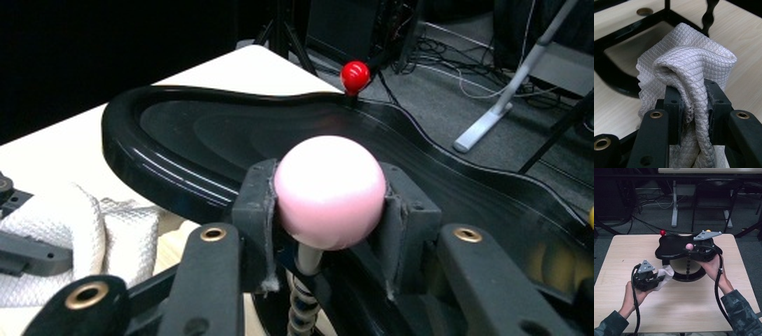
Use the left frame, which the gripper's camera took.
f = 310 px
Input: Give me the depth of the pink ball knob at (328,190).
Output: 3.0 inches
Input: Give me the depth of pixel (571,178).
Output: 50.3 inches
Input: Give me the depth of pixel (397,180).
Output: 3.4 inches
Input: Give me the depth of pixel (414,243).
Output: 2.9 inches
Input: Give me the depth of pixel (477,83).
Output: 68.0 inches
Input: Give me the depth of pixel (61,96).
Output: 39.0 inches
